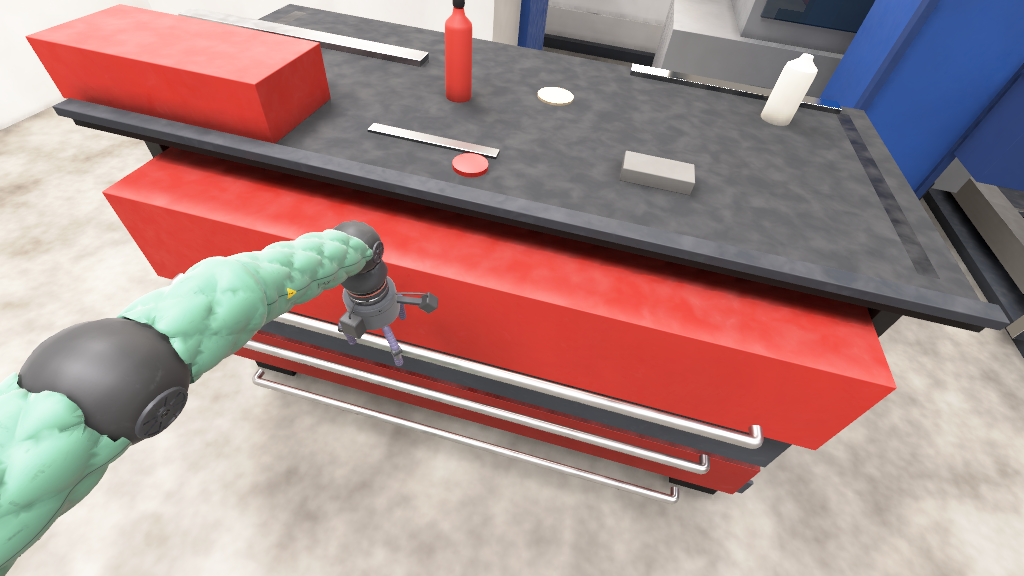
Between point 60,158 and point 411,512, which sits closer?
point 411,512

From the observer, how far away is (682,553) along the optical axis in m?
1.34

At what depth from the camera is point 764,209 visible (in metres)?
0.90

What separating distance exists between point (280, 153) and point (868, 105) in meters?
2.09

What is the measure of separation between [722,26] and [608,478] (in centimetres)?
236.1

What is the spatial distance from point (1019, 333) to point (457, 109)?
8.175 ft

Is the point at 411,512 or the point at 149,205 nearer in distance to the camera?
the point at 149,205

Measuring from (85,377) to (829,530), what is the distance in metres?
1.80

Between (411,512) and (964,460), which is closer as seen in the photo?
(411,512)

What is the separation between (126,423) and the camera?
0.33 meters

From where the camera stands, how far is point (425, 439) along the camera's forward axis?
1.50 meters

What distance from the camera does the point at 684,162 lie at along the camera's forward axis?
1.00m

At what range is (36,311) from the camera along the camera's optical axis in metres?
1.71

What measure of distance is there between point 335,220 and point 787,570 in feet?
5.03

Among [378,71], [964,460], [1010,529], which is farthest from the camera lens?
[964,460]

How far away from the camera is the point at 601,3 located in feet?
12.26

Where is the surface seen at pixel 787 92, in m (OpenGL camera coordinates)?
(0.655, 0.464, -1.104)

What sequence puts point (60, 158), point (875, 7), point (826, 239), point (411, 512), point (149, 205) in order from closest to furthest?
point (826, 239) < point (149, 205) < point (411, 512) < point (875, 7) < point (60, 158)

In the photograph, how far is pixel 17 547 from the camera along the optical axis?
288 millimetres

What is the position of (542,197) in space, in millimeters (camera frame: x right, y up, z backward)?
(57, 169, -867)

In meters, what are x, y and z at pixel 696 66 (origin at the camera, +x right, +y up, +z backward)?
(0.949, 1.140, -2.391)

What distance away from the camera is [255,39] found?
95.5 cm

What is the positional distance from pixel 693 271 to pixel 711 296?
0.07 meters
